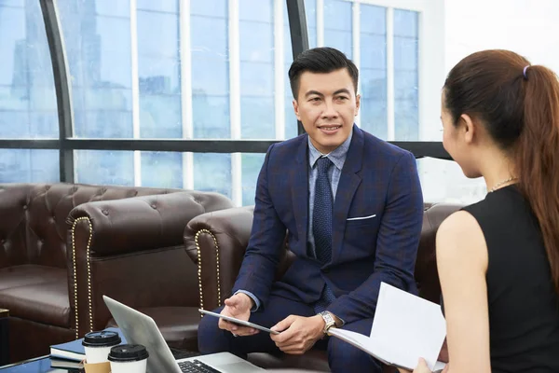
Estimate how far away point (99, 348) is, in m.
2.92
